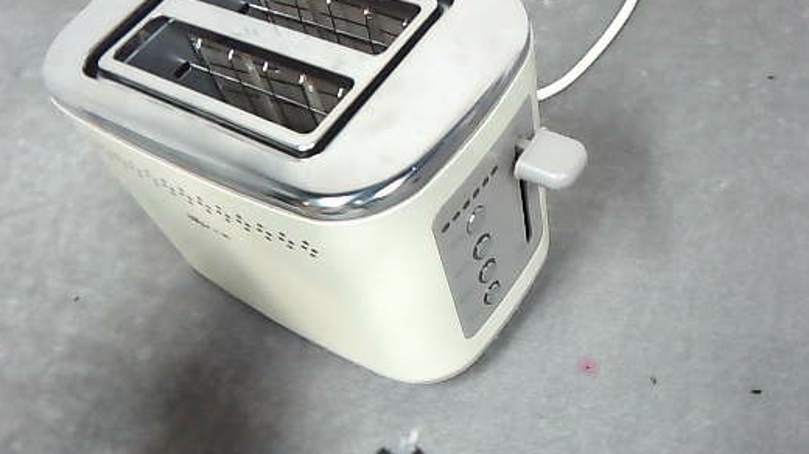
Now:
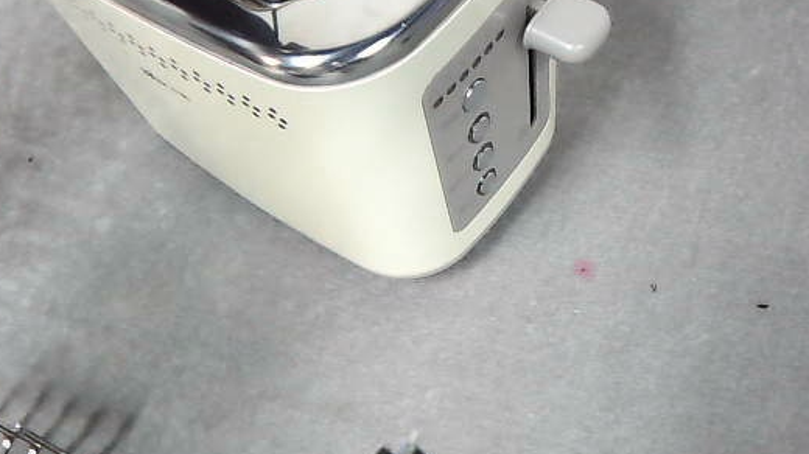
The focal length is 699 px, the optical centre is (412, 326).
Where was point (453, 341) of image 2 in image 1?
[472, 440]
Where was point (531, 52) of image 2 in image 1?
[522, 182]
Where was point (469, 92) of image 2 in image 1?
[471, 217]
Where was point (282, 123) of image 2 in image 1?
[313, 253]
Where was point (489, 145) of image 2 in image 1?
[492, 260]
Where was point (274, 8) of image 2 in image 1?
[305, 161]
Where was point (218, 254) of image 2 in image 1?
[250, 373]
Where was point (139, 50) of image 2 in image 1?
[187, 200]
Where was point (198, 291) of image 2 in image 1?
[232, 408]
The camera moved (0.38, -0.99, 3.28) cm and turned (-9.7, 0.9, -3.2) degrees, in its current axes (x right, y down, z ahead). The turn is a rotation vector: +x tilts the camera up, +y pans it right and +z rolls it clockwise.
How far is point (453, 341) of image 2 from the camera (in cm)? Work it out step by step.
In image 1: (472, 440)
Lens distortion: small
Corrected for the turn = (472, 440) rotated by (9.7, -0.9, 3.2) degrees = (457, 323)
Parallax in y = 323 - 341 = -18 px
Pixels from centre = 323 - 326 = -3 px
Depth = (focal length * move down - pixels from centre * move ahead) / parallax = (699 * (-0.99) - (-3) * 3.28) / (-18) = (-692.01 - (-9.84)) / (-18) = -682.17 / (-18) = 37.9 cm
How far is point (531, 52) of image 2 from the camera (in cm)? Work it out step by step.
In image 1: (522, 182)
Lens distortion: small
Corrected for the turn = (522, 182) rotated by (9.7, -0.9, 3.2) degrees = (528, 60)
Parallax in y = 60 - 52 = 8 px, too small to triangulate
Estimated depth: about 30.4 cm
